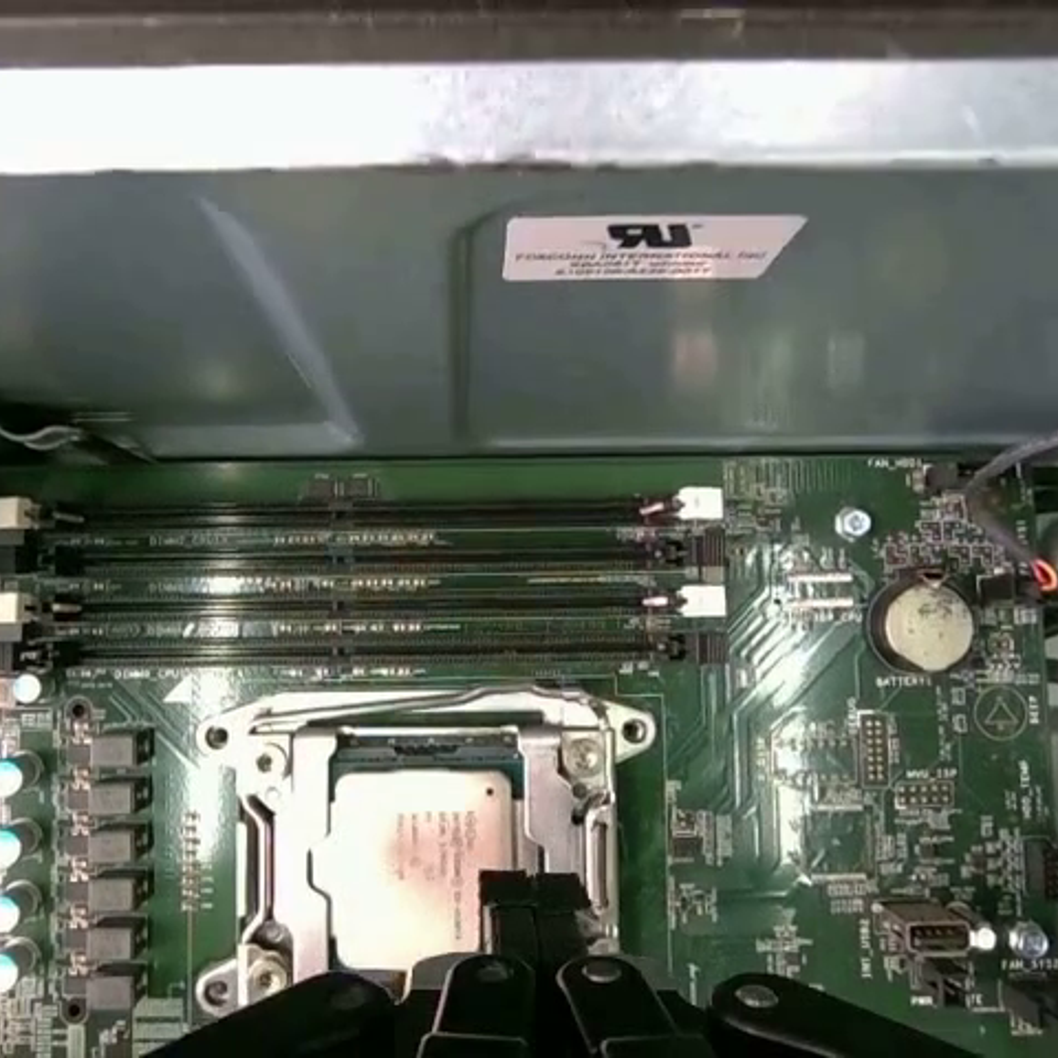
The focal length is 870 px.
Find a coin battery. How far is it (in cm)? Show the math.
Pixel: (922, 624)
Edge pixels: (883, 588), (958, 663)
Apparent span = √((958 − 883)² + (663 − 588)²) = 106 px
True span ≈ 2.3 cm
Distance = focal length × true span ÷ apparent span = 870 × 2.3 ÷ 106 = 18.9 cm
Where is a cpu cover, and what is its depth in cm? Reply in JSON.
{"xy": [424, 849], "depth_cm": 18.7}
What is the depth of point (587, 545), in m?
0.198
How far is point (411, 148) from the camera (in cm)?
5.4
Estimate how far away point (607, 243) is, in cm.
9.2
